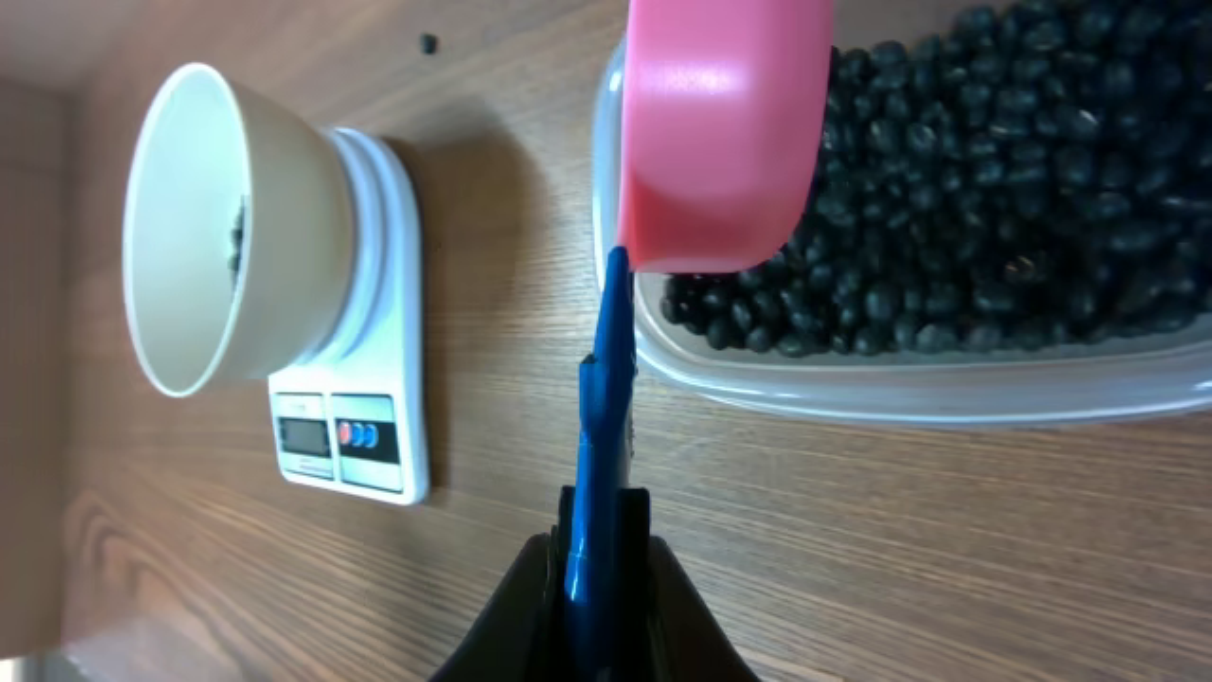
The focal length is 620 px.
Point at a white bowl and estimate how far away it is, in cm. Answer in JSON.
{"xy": [209, 148], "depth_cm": 35.8}
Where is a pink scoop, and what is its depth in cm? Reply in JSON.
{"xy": [726, 76], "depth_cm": 10.9}
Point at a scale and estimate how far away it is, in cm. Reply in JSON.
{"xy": [347, 408], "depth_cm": 36.0}
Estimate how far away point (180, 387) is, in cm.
32.1
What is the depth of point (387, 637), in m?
0.371
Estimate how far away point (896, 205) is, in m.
0.177
